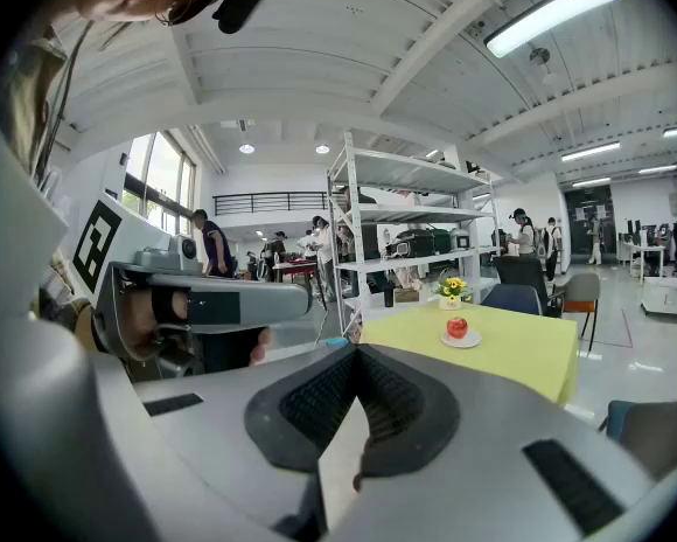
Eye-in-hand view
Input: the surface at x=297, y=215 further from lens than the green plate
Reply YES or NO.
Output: green plate not visible
Input: How far are the surface at x=218, y=193 and the surface at x=305, y=298 from each other? (in feet)
Output: 26.7
Input: Give the pixel coordinates of the small white plate.
Output: x=462, y=342
